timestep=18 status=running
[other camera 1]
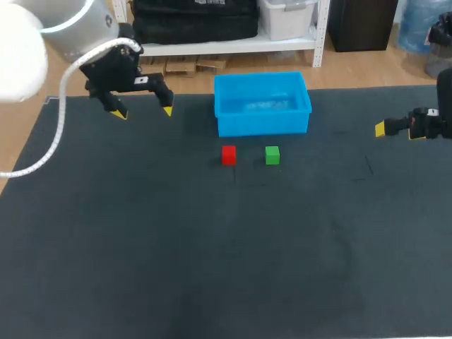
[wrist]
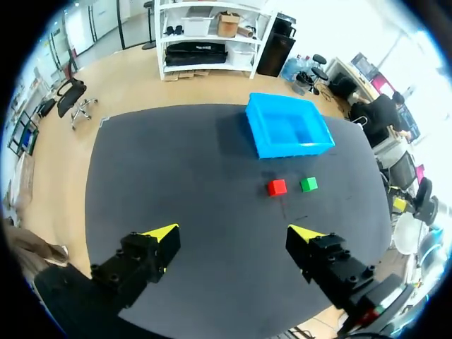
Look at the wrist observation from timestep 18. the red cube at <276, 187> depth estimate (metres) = 0.308
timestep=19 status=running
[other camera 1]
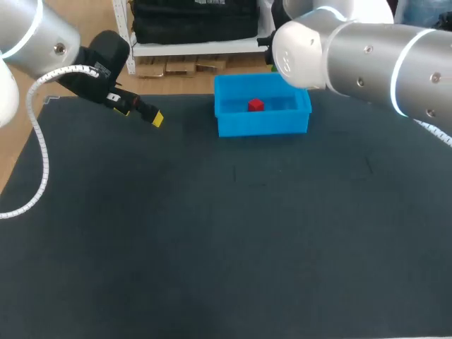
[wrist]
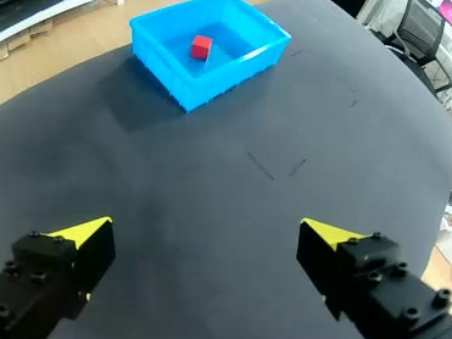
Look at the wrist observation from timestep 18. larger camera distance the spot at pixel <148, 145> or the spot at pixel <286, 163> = spot at pixel <286, 163>
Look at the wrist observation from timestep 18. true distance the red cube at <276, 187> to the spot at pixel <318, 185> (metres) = 0.156
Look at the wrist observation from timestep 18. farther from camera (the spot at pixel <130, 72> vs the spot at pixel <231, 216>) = spot at pixel <130, 72>
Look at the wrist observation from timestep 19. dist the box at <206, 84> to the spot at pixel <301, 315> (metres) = 0.328
